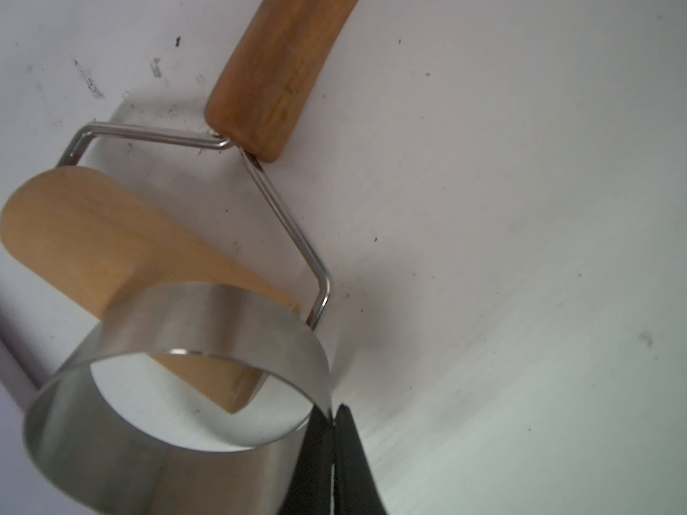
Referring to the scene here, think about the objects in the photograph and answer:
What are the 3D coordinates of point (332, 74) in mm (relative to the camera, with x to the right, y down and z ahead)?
(-4, -66, 111)

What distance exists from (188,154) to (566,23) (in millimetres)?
148

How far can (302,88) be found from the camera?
97 millimetres

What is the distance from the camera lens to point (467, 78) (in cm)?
10.8

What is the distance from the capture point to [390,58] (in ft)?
0.358

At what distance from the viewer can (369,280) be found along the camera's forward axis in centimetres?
11.3

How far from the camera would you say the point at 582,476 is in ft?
0.360

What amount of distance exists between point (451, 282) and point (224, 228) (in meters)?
0.092

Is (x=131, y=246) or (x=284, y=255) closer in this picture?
(x=131, y=246)

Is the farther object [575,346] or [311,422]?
[575,346]

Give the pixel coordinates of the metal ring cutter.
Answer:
(211,321)

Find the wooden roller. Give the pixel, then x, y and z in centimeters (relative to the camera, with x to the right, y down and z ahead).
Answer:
(86, 236), at (-8.2, -0.6, 8.9)

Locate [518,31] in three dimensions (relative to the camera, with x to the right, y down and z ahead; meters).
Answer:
(0.062, -0.076, 0.106)

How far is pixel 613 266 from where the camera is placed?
0.349ft

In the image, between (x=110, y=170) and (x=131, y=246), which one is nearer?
(x=131, y=246)

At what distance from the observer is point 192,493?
0.349 feet

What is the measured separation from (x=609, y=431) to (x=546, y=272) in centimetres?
5.7

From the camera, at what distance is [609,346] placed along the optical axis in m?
0.107

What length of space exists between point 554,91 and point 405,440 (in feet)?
0.433
